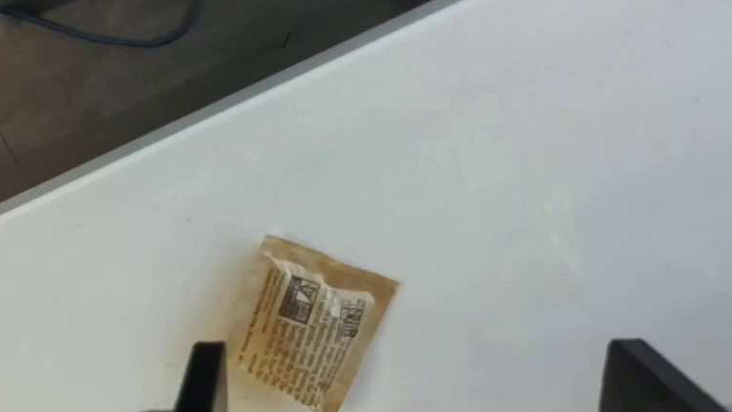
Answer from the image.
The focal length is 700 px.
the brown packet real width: 5cm
